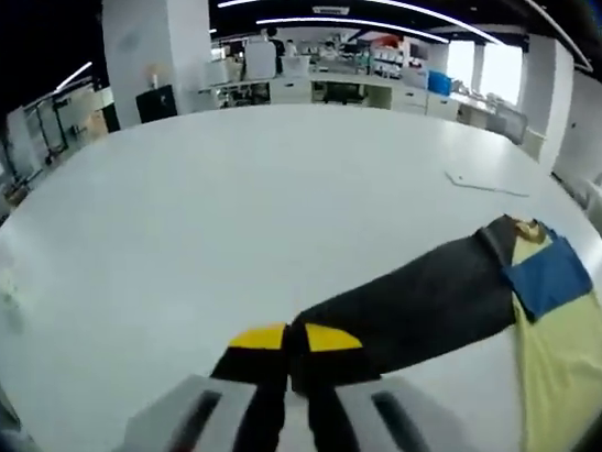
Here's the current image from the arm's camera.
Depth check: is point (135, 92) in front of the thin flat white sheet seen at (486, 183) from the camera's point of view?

No

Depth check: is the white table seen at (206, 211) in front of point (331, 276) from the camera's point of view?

No

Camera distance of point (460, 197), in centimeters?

~35.8 centimeters

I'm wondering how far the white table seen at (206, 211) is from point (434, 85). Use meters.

~2.889 meters

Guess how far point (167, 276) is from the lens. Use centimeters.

~23.9 centimeters

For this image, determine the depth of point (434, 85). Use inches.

~79.2 inches

